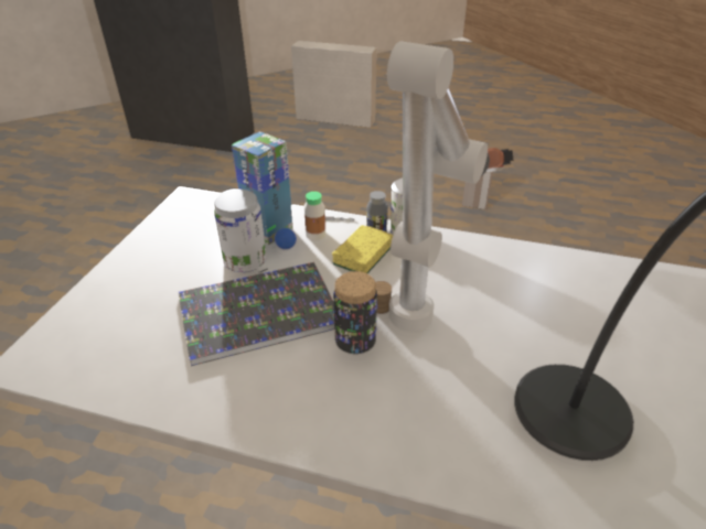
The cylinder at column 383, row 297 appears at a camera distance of 925 mm.
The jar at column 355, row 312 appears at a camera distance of 814 mm.
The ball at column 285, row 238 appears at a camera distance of 1066 mm.
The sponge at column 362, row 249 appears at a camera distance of 1046 mm.
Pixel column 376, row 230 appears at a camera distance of 1094 mm.
